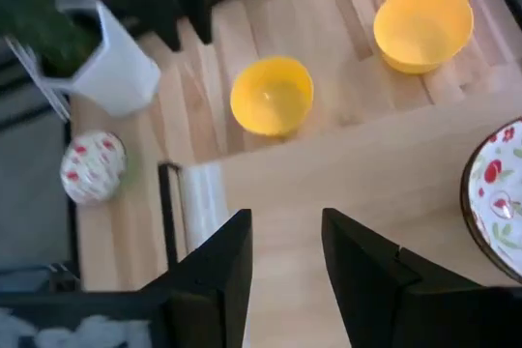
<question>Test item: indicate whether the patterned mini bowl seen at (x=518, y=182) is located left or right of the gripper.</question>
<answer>To center on the patterned mini bowl seen at (x=518, y=182), the arm must translate right.</answer>
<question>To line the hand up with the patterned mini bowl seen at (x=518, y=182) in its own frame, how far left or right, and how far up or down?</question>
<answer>To line the gripper up with the patterned mini bowl seen at (x=518, y=182) in its own frame, it should move 168mm to the right and 28mm down.</answer>
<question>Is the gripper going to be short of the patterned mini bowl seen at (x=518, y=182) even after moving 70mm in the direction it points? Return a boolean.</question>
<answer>True</answer>
